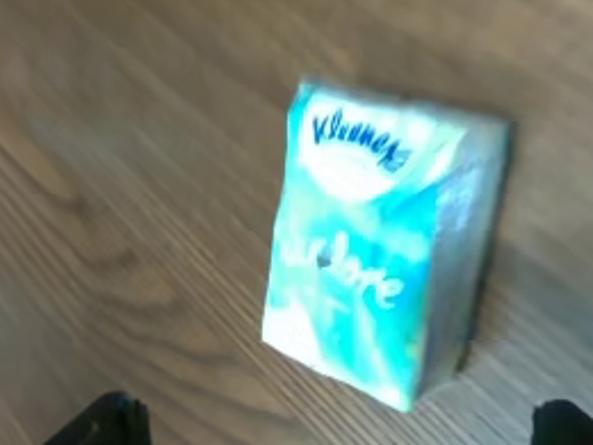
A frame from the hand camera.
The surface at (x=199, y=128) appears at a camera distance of 26.2 centimeters.
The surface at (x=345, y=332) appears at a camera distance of 18.8 centimeters.
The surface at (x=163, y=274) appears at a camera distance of 28.3 centimeters.
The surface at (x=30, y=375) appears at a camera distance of 35.1 centimeters.
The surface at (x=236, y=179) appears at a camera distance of 25.2 centimeters.
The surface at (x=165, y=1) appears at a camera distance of 26.8 centimeters.
